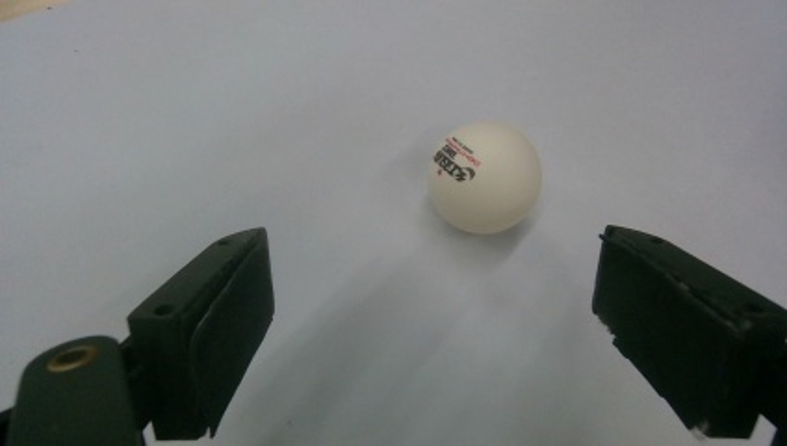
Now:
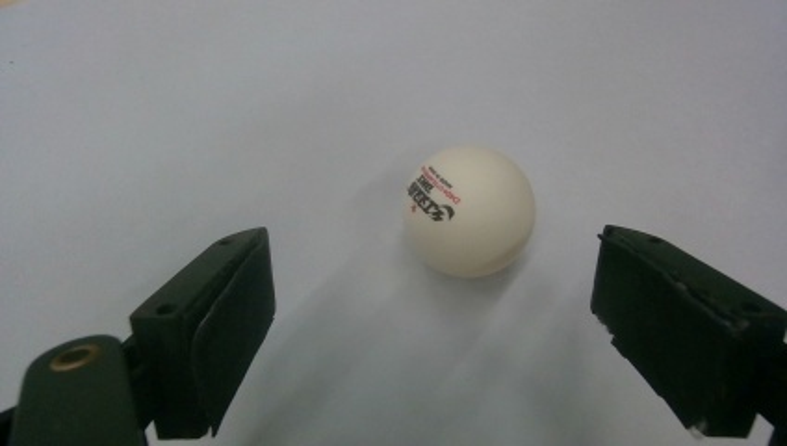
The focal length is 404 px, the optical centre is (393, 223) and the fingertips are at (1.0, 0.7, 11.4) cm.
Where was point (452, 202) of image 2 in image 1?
[473, 164]
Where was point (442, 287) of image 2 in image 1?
[460, 245]
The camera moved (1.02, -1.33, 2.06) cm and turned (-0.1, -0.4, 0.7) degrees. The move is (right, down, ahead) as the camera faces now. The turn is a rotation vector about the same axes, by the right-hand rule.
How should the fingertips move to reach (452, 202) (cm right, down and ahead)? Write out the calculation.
Same point in image 1: (473, 164)
Lens distortion: small
Without the rotation = (473, 164) rotated by (0.1, 0.4, -0.7) degrees = (475, 162)
Shift in y = 162 − 202 = -40 px
Pixels from centre = 162 − 223 = -61 px
Depth = (focal length × move down − pixels from centre × move ahead) / shift = (404 × (-1.33) − (-61) × 2.06) / (-40) = (-537.32 − (-125.66)) / (-40) = -411.66 / (-40) = 10.3 cm
Right of the camera = (x − centre x) × depth / focal length = (452 − 393) × 10.3 / 404 = 1.5 cm
Down from the camera = (y − centre y) × depth / focal length = (202 − 223) × 10.3 / 404 = -0.5 cm
From the fingertips = (right, down, depth) − fingertips = (1.5, -0.5, 10.3) − (1.0, 0.7, 11.4) = (0.5, -1.2, -1.1) cm
If I closed now, would that point be between the fingertips? maybe
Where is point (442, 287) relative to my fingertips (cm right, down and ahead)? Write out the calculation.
Same point in image 1: (460, 245)
Lens distortion: small
Without the rotation = (460, 245) rotated by (0.1, 0.4, -0.7) degrees = (463, 243)
Shift in y = 243 − 287 = -44 px
Pixels from centre = 243 − 223 = 20 px
Depth = (focal length × move down − pixels from centre × move ahead) / shift = (404 × (-1.33) − 20 × 2.06) / (-44) = (-537.32 − 41.2) / (-44) = -578.52 / (-44) = 13.1 cm
Right of the camera = (x − centre x) × depth / focal length = (442 − 393) × 13.1 / 404 = 1.6 cm
Down from the camera = (y − centre y) × depth / focal length = (287 − 223) × 13.1 / 404 = 2.1 cm
From the fingertips = (right, down, depth) − fingertips = (1.6, 2.1, 13.1) − (1.0, 0.7, 11.4) = (0.6, 1.4, 1.7) cm
If I closed now, would that point be between the fingertips? maybe
